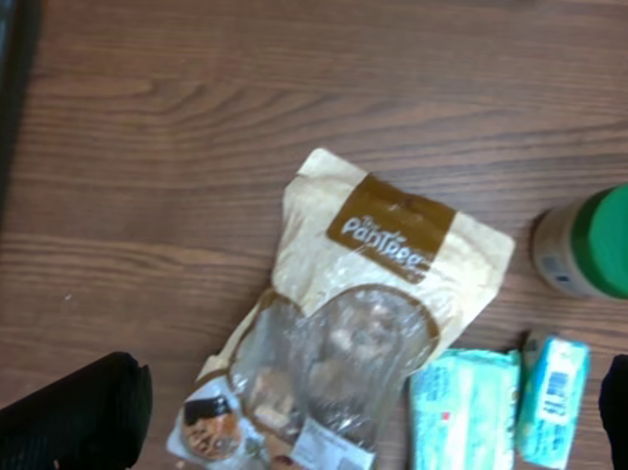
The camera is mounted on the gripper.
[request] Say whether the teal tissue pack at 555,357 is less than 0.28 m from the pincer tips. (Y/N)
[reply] Y
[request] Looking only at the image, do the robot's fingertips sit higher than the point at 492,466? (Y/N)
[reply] Y
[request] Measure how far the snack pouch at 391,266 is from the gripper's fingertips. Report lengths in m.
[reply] approximately 0.193 m
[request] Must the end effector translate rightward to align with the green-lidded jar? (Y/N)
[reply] Y
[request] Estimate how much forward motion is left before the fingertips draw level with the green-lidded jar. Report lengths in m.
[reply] approximately 0.144 m
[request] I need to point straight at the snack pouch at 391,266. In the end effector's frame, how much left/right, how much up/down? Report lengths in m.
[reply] right: 0.020 m, then down: 0.080 m
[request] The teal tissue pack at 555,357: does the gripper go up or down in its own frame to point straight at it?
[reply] down
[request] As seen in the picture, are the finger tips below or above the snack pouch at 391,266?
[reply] below
